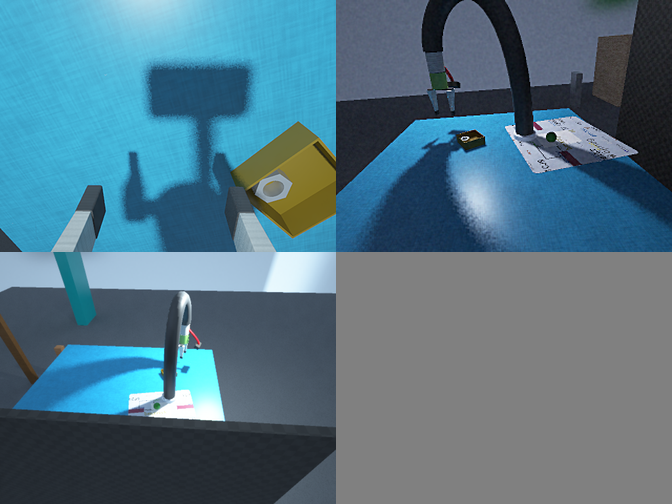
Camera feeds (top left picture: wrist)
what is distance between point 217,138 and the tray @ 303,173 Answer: Point 217,138 and the tray @ 303,173 sit about 0.103 m from each other.
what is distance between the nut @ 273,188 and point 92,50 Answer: The nut @ 273,188 and point 92,50 sit about 0.219 m from each other.
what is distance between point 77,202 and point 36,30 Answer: Point 77,202 and point 36,30 sit about 0.180 m from each other.
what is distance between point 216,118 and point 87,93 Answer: Point 216,118 and point 87,93 sit about 0.118 m from each other.
